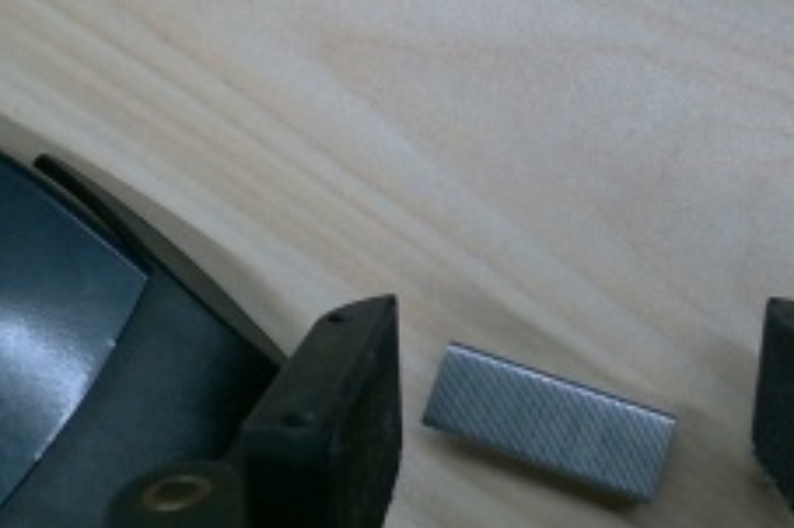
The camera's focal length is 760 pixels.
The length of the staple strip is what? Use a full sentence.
The longest visible dimension of the staple strip is 33 millimeters.
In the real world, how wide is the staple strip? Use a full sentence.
The staple strip has a width of 12 millimeters.
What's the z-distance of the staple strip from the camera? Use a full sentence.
The staple strip has a depth from the camera of 106 millimeters.
